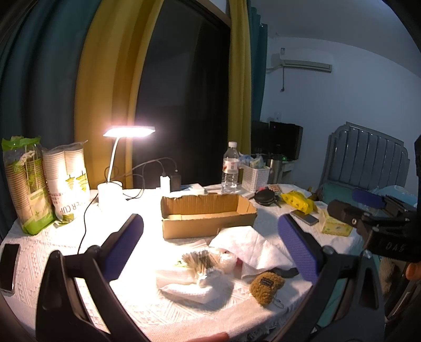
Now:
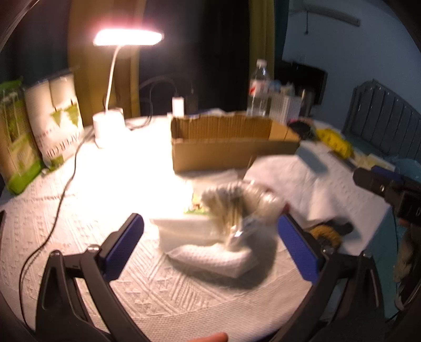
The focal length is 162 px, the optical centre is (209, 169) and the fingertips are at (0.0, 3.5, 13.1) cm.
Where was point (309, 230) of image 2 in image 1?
[256, 276]
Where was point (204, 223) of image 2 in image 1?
[183, 271]
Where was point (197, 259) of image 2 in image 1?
[179, 291]
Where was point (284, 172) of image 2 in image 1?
[240, 239]
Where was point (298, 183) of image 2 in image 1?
[250, 245]
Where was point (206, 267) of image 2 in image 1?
[185, 296]
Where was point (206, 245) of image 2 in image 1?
[185, 284]
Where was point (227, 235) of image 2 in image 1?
[197, 278]
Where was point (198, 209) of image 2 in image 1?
[180, 263]
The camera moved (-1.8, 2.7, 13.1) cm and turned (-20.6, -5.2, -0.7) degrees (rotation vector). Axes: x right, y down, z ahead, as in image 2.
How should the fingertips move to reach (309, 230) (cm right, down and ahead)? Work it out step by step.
In image 1: (256, 276)
Lens distortion: too large to triangulate
Depth: about 19.0 cm
Right of the camera: about 14.5 cm
Down from the camera: about 8.9 cm
From the fingertips = (right, down, depth) - fingertips = (14.5, 8.9, 19.0) - (0.0, 3.5, 13.1) = (14.5, 5.4, 5.9) cm
Is that point where the fingertips would close? no
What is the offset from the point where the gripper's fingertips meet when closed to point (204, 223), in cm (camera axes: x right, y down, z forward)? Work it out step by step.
In image 1: (183, 271)
Lens distortion: too large to triangulate
Depth: about 18.0 cm
Right of the camera: about -0.5 cm
Down from the camera: about 6.2 cm
From the fingertips = (right, down, depth) - fingertips = (-0.5, 6.2, 18.0) - (0.0, 3.5, 13.1) = (-0.5, 2.7, 4.9) cm
Is that point where the fingertips would close? no
